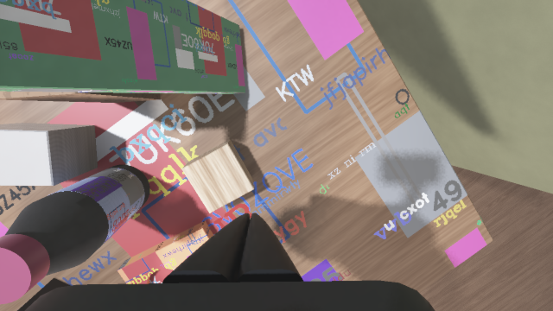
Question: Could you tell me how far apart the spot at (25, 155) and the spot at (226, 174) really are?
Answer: Around 14.2 cm

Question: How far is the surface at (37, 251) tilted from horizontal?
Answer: Around 90 deg

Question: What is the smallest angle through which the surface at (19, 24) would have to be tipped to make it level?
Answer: Around 62 deg

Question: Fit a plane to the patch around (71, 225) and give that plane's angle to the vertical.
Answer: Around 22 deg

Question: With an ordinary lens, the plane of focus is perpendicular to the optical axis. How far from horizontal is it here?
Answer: Around 12 deg

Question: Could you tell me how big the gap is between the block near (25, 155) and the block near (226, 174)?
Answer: Around 8.4 cm

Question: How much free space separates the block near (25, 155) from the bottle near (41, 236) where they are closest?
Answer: Around 0.6 cm

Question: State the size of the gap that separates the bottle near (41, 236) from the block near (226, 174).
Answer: Around 4.4 cm

